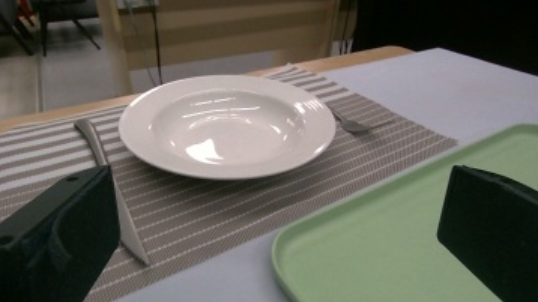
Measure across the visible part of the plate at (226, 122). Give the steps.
Actual span ≈ 20.2 cm
Edge pixels: (119, 127), (335, 127)
Span in pixels = 335 − 119 = 216 px
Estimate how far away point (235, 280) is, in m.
0.214
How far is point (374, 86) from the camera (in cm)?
48.3
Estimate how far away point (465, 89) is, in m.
0.481
